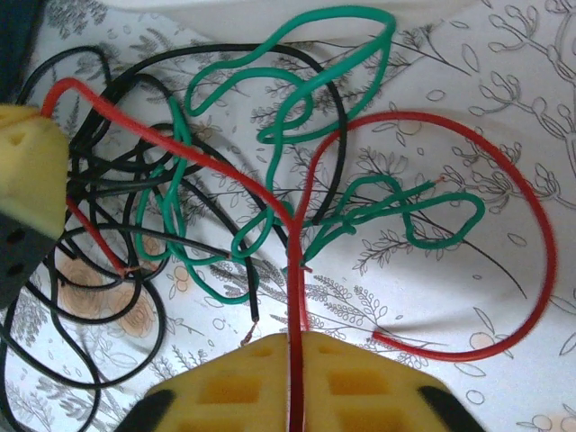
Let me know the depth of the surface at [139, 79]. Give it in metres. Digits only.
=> 0.178
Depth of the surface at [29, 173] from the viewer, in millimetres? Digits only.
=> 107
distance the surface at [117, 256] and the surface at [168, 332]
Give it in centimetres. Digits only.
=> 5.0
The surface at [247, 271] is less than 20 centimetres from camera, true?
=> yes
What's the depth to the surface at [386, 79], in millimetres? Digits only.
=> 140
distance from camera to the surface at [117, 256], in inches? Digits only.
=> 7.6
